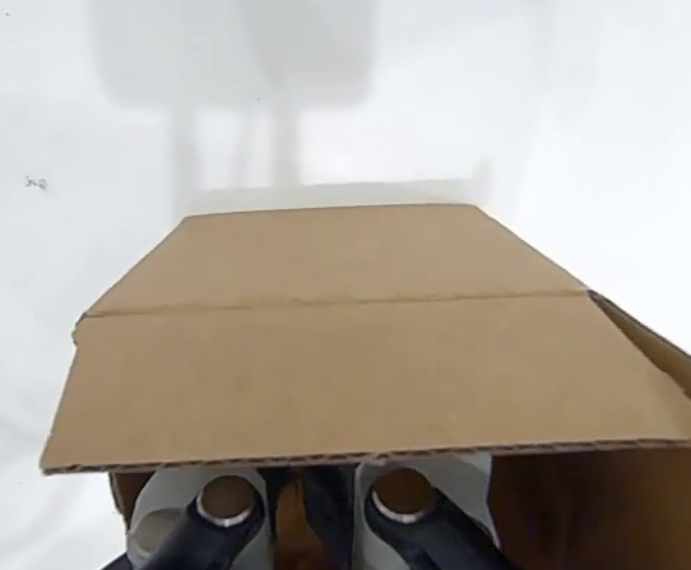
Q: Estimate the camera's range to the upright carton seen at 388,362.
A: Around 7.6 cm.
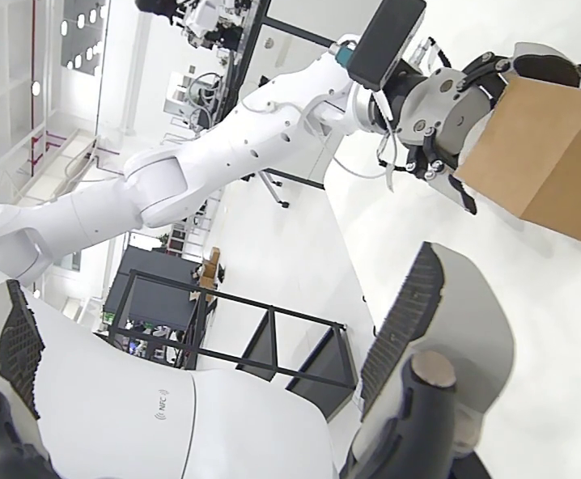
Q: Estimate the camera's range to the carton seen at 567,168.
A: Around 25.8 cm.
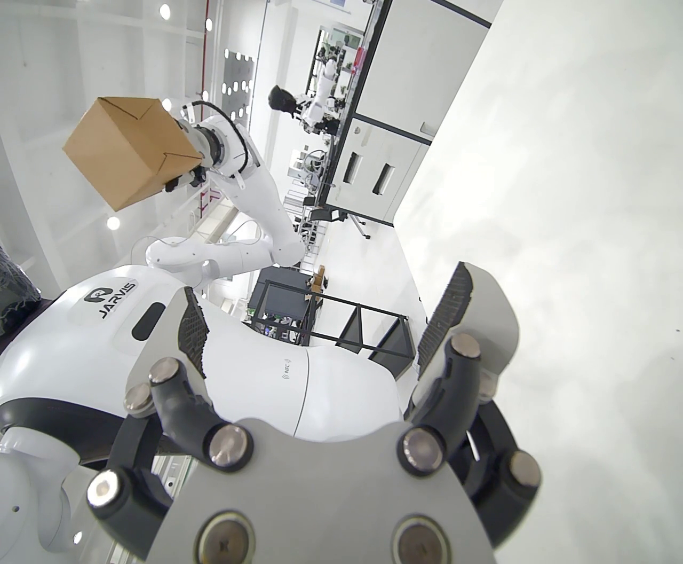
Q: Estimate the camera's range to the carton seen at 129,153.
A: Around 22.7 cm.
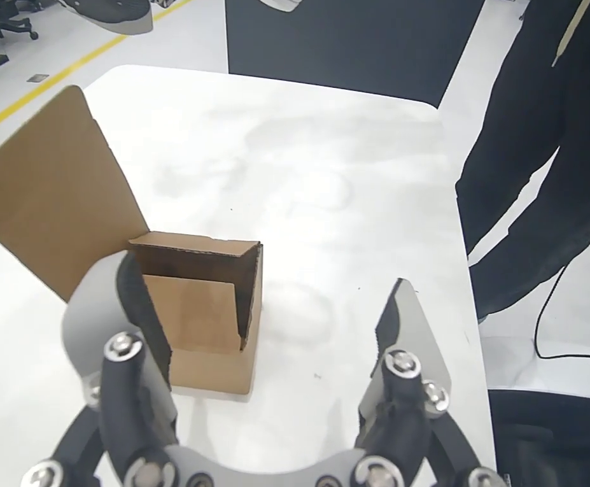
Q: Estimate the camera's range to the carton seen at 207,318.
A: Around 15.3 cm.
